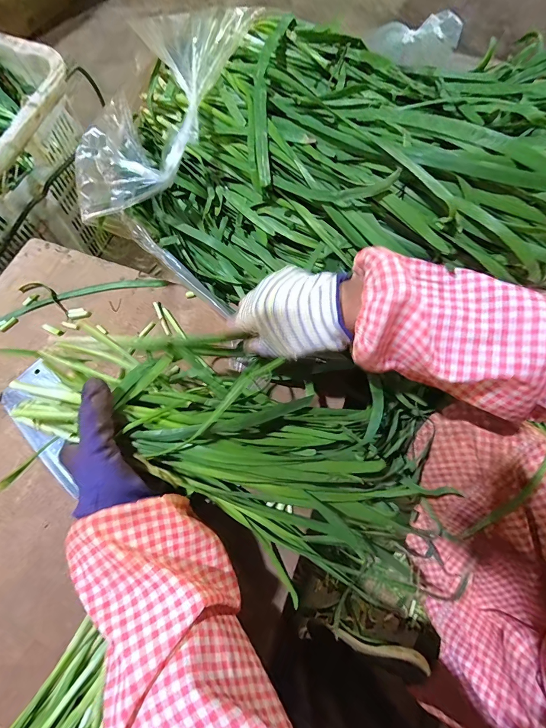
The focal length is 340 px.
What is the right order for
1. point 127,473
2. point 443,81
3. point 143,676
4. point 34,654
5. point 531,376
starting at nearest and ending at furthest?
point 143,676 < point 531,376 < point 127,473 < point 34,654 < point 443,81

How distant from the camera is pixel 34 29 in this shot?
3.809ft

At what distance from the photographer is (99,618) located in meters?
0.235

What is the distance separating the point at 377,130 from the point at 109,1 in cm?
159.9

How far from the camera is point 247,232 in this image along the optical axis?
0.419 meters

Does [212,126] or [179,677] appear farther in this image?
[212,126]

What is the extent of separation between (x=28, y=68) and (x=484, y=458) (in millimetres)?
969

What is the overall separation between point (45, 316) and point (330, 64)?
46.6 centimetres

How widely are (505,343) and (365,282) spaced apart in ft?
0.383

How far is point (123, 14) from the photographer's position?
3.952 feet

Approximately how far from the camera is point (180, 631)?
0.225m

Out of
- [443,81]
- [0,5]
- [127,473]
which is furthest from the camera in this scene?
[0,5]

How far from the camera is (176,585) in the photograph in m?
0.240

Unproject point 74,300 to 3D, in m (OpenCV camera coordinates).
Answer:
(-0.273, -0.087, 0.463)

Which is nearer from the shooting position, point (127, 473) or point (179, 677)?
point (179, 677)

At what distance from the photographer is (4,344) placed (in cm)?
44.5

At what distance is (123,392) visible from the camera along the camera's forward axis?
30.7 cm

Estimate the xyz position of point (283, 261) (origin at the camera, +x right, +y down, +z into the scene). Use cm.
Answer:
(1.3, -12.4, 40.7)

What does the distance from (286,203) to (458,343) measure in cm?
23.4

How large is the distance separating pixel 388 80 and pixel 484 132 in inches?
5.66

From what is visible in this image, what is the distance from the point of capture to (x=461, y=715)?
371 millimetres

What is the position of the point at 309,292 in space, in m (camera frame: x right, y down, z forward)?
(0.031, -0.061, 0.285)

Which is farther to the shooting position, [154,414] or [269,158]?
[269,158]
